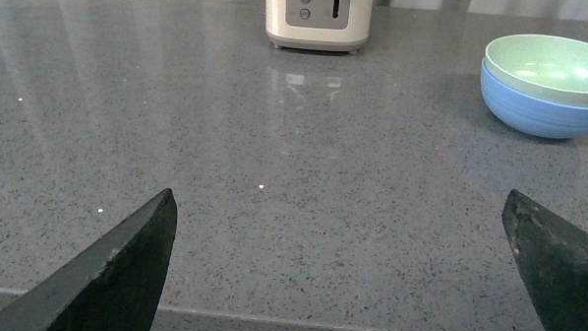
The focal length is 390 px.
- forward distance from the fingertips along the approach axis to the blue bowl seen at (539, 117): 9.7 inches
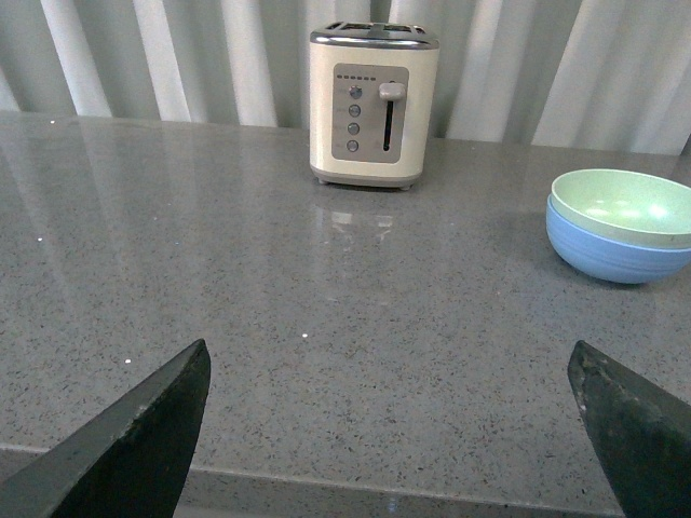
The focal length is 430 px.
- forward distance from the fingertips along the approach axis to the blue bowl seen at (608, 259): 9.8 inches
